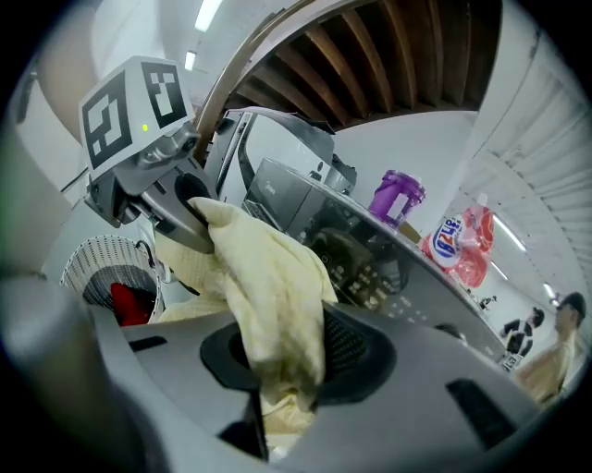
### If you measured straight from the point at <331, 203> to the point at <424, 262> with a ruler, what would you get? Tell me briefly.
Straight line: 13.4 cm.

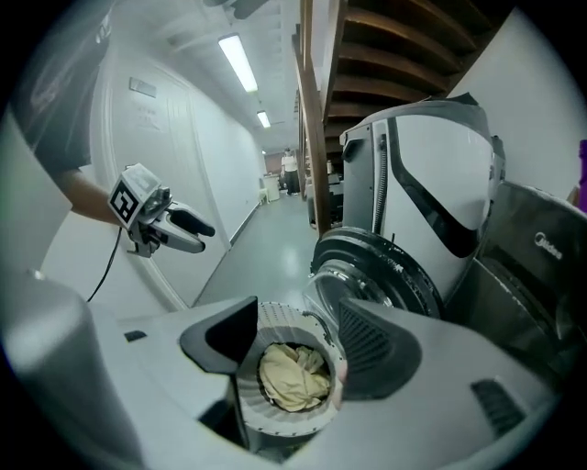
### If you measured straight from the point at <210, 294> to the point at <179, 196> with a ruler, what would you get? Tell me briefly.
Straight line: 93.4 cm.

